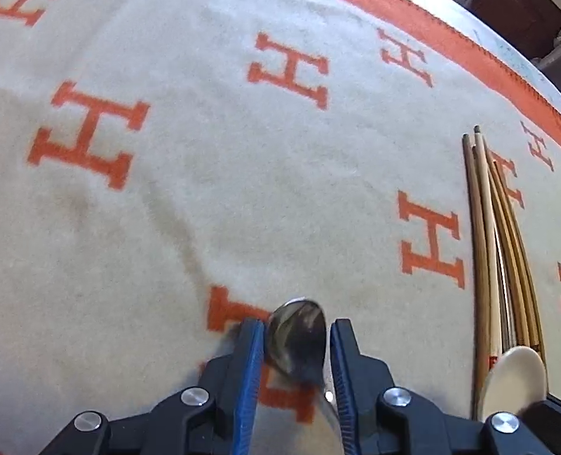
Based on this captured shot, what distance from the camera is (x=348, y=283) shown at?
0.496 ft

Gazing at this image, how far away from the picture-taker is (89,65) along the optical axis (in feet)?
0.469

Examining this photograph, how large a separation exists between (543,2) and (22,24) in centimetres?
115.9

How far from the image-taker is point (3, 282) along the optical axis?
3.95 inches

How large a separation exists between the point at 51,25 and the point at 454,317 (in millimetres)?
267

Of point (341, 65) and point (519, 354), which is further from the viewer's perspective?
point (341, 65)

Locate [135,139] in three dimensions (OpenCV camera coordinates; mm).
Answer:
(-61, -37, 139)

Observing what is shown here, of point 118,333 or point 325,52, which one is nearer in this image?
point 118,333

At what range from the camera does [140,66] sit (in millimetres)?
153

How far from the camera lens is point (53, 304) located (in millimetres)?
106

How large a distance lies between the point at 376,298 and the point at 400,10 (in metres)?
0.268

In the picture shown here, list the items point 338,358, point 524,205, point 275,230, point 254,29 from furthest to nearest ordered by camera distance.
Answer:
1. point 524,205
2. point 254,29
3. point 275,230
4. point 338,358

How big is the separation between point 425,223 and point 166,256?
0.132 m

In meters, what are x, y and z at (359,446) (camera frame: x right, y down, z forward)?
(0.017, 0.049, 0.068)

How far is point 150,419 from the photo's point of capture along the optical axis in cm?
7.2

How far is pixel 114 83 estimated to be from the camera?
0.474ft

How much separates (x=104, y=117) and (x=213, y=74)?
0.193 feet

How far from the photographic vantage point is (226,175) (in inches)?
5.84

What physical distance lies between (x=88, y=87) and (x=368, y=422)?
6.60 inches

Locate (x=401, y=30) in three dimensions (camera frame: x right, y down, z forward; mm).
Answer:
(99, -165, 255)

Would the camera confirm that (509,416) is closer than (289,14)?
Yes

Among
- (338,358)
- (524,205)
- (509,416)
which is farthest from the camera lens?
(524,205)

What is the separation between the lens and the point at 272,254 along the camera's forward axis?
5.63 inches
